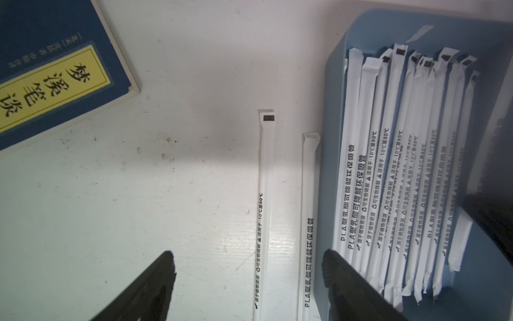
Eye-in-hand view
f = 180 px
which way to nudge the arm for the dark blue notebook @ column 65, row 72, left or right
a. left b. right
a
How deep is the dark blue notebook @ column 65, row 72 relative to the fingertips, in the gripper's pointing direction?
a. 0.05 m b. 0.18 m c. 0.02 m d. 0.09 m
d
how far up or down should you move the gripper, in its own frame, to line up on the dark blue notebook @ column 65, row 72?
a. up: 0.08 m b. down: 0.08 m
a
